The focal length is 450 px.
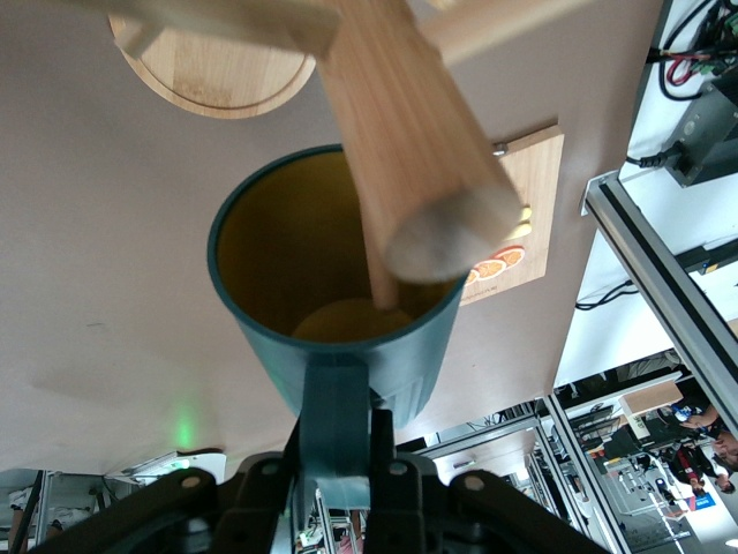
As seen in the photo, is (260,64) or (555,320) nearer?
(260,64)

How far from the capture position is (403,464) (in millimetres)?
119

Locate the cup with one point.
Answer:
(277, 335)

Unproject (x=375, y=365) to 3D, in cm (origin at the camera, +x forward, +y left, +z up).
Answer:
(13.0, -0.1, -2.4)

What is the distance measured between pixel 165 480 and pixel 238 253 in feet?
0.249

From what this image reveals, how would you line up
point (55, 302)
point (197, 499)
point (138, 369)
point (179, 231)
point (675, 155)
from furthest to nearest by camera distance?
1. point (138, 369)
2. point (675, 155)
3. point (55, 302)
4. point (179, 231)
5. point (197, 499)

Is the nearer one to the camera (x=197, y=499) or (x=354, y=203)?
(x=197, y=499)

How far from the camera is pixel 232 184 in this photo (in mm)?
427

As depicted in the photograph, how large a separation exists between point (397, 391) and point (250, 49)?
27.8cm

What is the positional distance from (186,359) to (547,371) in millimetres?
1060

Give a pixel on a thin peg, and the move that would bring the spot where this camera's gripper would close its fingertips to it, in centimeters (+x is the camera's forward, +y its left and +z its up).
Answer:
(383, 282), offset (1.8, -1.5, 6.2)

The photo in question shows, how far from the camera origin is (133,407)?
31.31 inches

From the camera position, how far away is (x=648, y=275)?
51.2cm

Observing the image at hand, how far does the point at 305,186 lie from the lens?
0.171 meters

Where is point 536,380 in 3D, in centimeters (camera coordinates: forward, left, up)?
(141.6, -52.1, -31.2)

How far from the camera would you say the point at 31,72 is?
11.80 inches

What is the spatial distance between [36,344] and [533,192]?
647mm

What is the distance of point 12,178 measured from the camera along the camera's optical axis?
0.361 metres

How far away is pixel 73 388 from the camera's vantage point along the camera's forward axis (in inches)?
26.74
